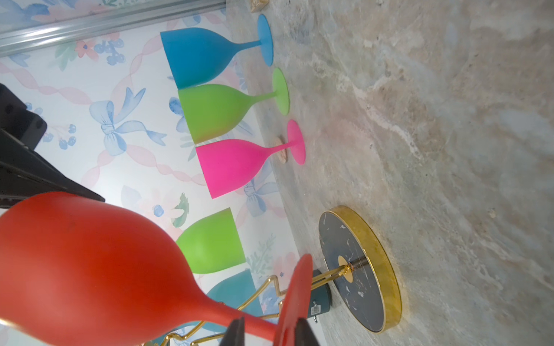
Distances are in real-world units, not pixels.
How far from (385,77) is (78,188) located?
23.9cm

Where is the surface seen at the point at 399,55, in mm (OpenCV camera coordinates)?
(87, -77, 186)

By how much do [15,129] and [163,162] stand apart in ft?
1.656

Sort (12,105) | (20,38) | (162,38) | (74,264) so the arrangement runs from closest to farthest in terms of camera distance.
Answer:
(74,264) → (12,105) → (162,38) → (20,38)

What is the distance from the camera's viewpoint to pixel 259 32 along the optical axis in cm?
46.2

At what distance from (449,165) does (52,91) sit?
0.868 metres

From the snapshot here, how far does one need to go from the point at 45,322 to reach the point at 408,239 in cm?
25.9

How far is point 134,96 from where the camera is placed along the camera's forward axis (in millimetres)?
682

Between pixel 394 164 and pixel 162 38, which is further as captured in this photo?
pixel 162 38

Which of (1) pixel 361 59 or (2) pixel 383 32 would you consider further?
(1) pixel 361 59

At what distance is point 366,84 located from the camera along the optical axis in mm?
227

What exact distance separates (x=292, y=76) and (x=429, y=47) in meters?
0.237

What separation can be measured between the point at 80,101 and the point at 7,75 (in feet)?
0.582

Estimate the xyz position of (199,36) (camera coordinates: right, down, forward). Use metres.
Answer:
(-0.121, -0.195, 0.393)

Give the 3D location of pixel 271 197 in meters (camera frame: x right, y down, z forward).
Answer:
(-0.018, 0.069, 0.716)

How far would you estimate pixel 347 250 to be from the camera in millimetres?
309

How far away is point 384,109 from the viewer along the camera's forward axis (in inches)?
8.42

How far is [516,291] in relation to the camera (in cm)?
14.8

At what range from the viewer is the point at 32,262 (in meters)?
0.115

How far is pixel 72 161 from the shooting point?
63.6 cm

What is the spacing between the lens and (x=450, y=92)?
157 mm

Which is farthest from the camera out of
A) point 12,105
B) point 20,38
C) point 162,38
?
point 20,38

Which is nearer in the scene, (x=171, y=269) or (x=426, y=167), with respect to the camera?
(x=171, y=269)
